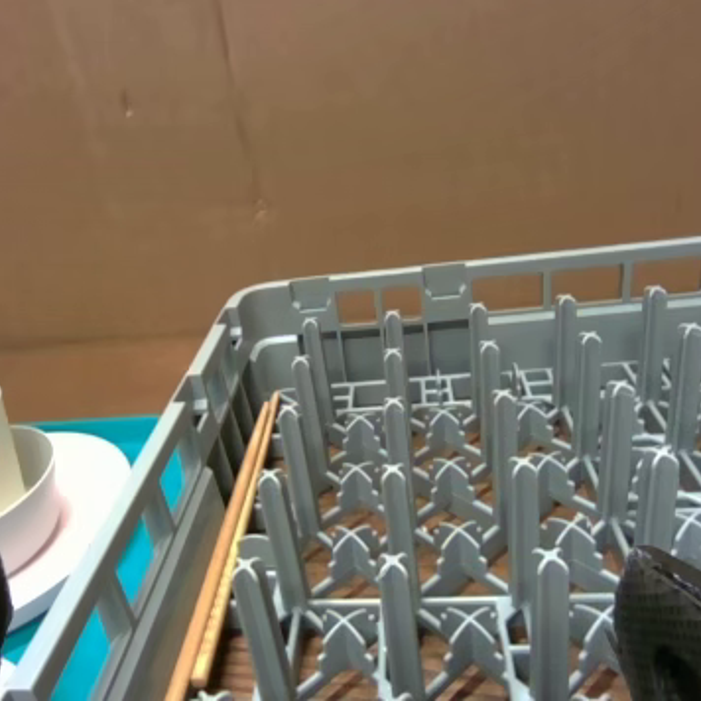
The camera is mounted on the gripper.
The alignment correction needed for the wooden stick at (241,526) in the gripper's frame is 4 centimetres left and 16 centimetres down.
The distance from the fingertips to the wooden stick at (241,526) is 26 centimetres.
